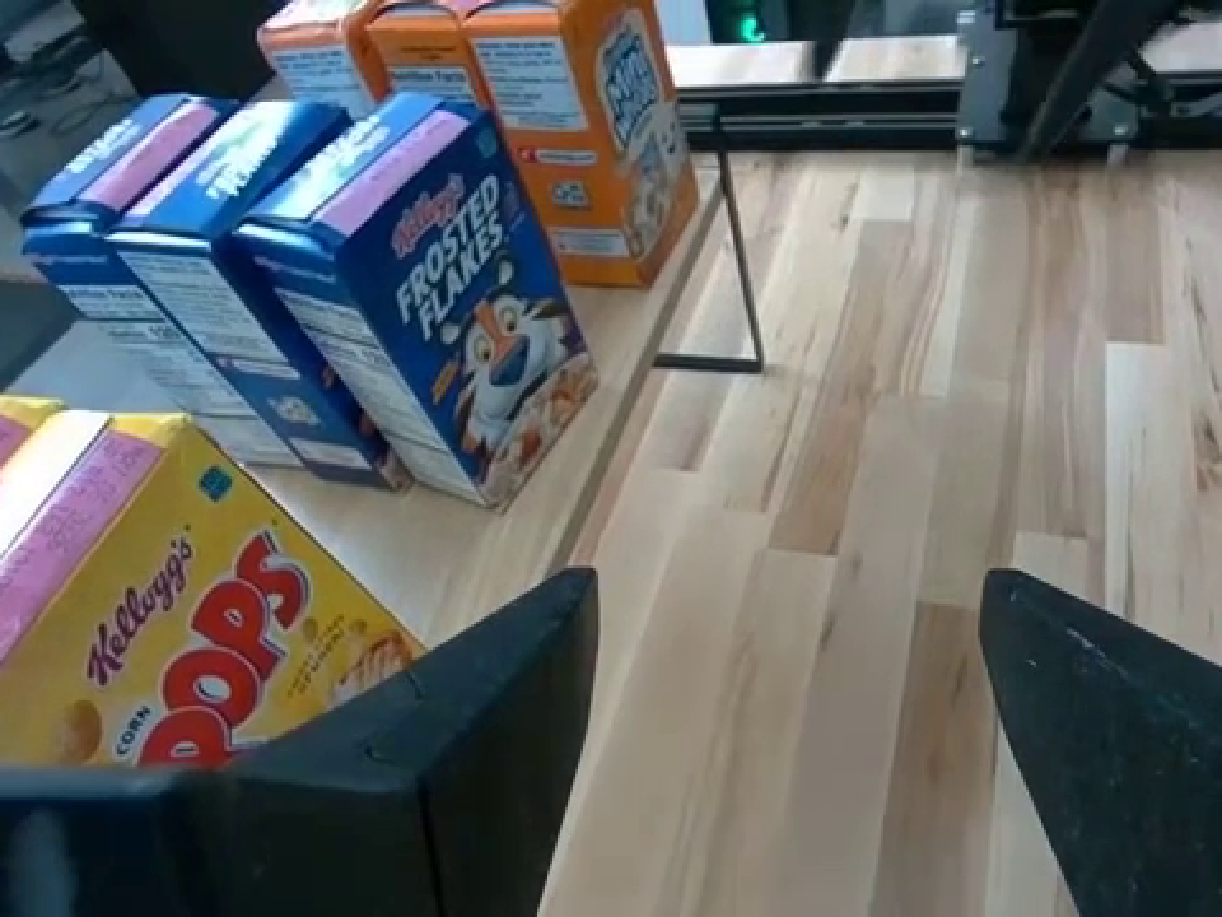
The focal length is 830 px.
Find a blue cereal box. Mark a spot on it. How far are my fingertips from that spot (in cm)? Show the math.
Where the fingertips would meet: pixel (802, 610), depth ≈ 11.0 cm
Blue cereal box: pixel (395, 240), depth ≈ 22.9 cm
Forward = object depth - fingertip depth = 22.9 - 11.0 = 11.9 cm
Right of the fingertips ≈ -10.2 cm
Down from the fingertips ≈ -8.2 cm
Total distance = sqrt(forward^2 + right^2 + down^2) = sqrt(11.9^2 + (-10.2)^2 + (-8.2)^2) = 17.7 cm
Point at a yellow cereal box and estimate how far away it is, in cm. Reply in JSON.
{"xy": [141, 625], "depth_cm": 17.0}
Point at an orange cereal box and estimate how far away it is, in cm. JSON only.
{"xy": [316, 47], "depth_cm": 31.0}
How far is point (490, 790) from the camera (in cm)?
7.1
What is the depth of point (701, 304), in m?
0.58
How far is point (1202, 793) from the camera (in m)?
0.07
